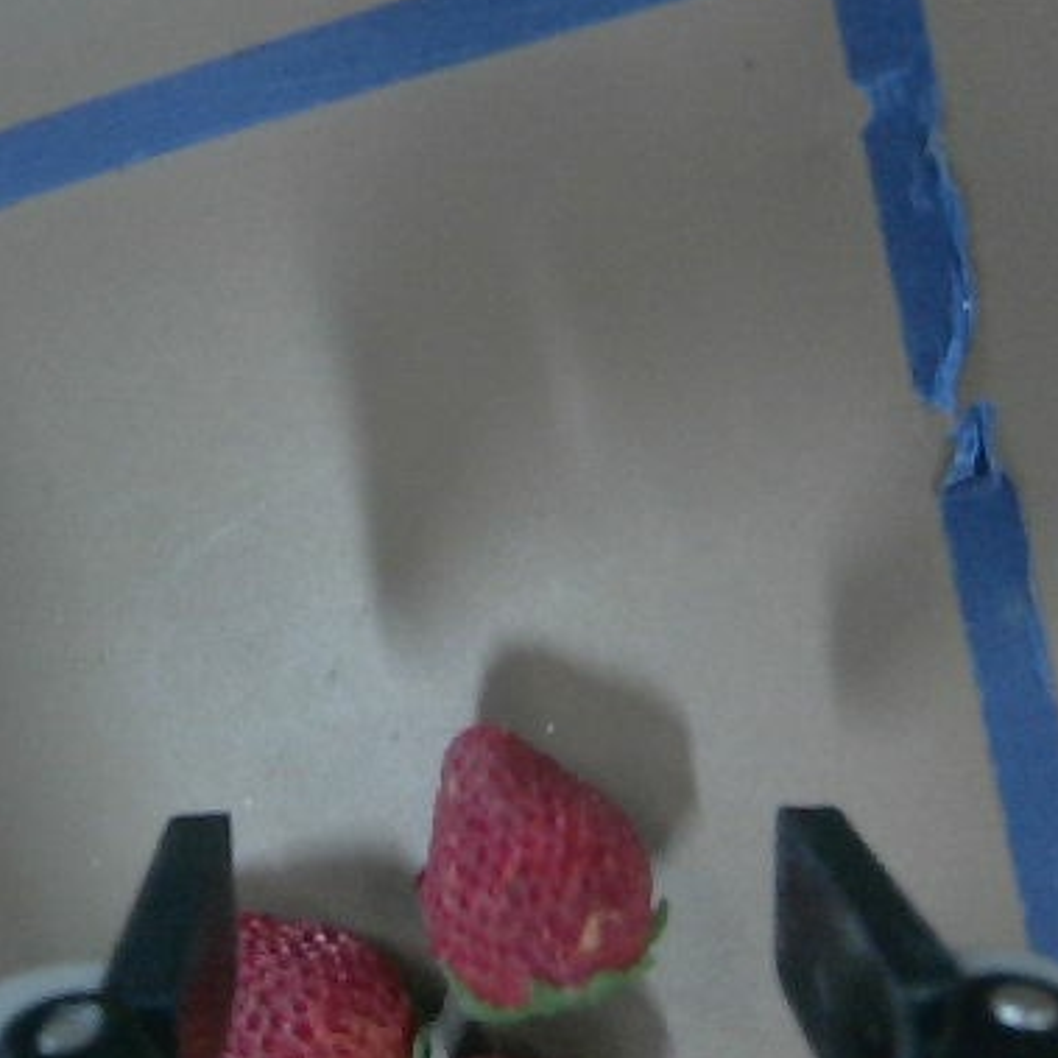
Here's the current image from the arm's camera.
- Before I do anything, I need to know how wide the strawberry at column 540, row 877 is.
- A grasp on the strawberry at column 540, row 877 requires a jaw opening of about 1.1 in.
